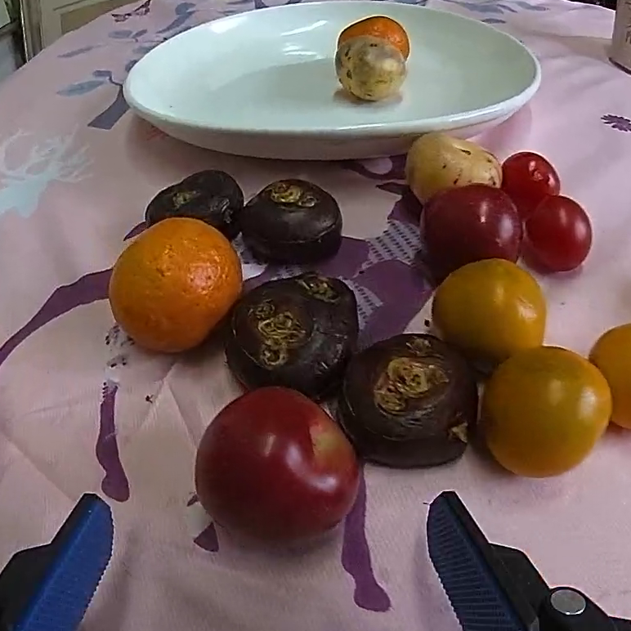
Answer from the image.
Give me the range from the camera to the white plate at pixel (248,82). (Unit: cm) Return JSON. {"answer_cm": 30.2}
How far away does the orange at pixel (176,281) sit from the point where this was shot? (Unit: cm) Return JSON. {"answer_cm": 15.1}
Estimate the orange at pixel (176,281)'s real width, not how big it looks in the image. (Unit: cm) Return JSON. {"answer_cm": 3.9}
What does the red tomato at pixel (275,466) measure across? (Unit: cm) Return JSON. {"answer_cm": 4.1}
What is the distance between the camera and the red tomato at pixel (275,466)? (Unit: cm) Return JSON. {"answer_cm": 11.4}
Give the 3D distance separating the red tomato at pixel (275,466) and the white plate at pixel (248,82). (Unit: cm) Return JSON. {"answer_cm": 28.7}
